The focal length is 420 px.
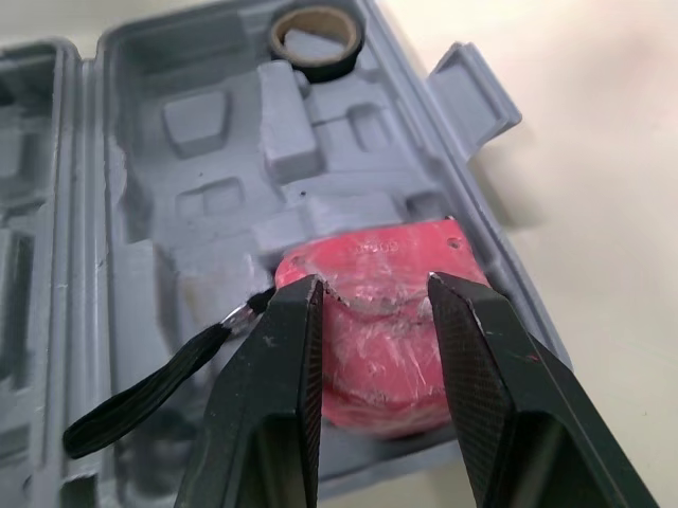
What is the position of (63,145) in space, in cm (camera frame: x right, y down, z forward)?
(-10.5, -4.1, 15.4)

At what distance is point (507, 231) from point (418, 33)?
11.6 centimetres

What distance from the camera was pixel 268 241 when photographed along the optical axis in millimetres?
137

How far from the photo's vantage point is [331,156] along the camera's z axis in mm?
158

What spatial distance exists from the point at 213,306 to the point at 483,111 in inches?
4.31

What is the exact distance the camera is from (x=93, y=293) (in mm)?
125

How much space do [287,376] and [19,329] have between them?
0.367 ft

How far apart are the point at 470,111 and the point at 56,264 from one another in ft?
0.476

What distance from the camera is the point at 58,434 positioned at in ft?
0.349

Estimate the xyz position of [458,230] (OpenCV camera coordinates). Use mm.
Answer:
(36, -7, 128)

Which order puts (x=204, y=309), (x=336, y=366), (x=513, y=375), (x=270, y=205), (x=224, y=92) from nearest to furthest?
(x=513, y=375), (x=336, y=366), (x=204, y=309), (x=270, y=205), (x=224, y=92)

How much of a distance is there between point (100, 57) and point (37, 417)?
5.83 inches

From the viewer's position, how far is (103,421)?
100mm

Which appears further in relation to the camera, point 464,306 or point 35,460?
point 35,460

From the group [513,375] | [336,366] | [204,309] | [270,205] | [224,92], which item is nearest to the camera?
[513,375]

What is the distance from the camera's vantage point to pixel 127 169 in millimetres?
156

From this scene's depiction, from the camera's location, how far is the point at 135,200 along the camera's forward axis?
152mm

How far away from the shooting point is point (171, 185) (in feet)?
0.520

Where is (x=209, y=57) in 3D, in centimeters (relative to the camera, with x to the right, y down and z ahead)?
(-6.2, -9.2, 19.2)

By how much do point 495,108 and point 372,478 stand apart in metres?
0.116

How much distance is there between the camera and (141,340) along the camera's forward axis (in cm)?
12.0

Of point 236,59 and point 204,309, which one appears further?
point 236,59

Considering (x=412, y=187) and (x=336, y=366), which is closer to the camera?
(x=336, y=366)
